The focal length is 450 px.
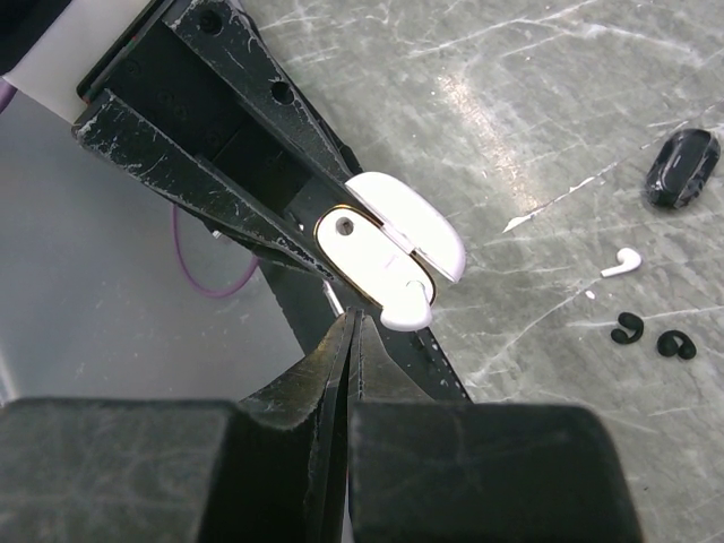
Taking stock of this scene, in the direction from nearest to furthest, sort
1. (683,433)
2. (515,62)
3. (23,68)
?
(23,68), (683,433), (515,62)

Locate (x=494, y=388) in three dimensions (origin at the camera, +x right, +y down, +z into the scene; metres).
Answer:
(0.110, 0.105, 0.391)

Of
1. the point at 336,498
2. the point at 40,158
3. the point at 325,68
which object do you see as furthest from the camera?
the point at 40,158

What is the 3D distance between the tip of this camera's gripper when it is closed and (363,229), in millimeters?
39

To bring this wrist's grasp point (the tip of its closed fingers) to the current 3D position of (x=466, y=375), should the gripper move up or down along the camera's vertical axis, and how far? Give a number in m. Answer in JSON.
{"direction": "down", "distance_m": 0.076}

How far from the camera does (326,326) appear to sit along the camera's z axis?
1.417 ft

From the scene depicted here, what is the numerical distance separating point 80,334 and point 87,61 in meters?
0.456

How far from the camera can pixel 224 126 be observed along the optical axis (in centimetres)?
18.9

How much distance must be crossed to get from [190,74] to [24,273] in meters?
0.531

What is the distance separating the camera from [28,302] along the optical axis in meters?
0.543

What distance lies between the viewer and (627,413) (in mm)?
362

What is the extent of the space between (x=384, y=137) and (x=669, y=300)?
11.36 inches

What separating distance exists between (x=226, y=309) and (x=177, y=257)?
3.37 inches

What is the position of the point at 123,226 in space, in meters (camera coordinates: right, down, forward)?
(-0.285, -0.049, 0.511)

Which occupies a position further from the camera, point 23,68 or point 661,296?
point 661,296

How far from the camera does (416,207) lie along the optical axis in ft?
0.509

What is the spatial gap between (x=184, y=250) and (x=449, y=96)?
0.319m

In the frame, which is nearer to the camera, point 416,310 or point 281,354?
point 416,310

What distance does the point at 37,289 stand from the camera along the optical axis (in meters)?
0.541

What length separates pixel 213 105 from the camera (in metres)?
0.182

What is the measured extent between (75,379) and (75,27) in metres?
0.486

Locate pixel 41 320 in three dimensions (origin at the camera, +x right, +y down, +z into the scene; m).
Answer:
(-0.401, 0.063, 0.536)

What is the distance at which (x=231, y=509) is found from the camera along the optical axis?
0.034 meters

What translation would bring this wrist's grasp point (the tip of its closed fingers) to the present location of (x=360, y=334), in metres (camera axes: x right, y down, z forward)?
(0.003, -0.001, -0.027)

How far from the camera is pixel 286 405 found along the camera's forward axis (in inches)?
2.99

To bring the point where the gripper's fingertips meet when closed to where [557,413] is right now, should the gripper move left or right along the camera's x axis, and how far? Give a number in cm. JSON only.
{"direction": "right", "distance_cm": 2.0}

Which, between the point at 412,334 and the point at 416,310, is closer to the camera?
the point at 416,310
